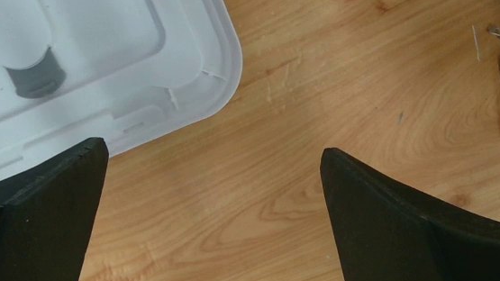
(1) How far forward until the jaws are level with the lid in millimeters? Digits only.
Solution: 81
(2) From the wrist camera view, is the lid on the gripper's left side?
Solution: Yep
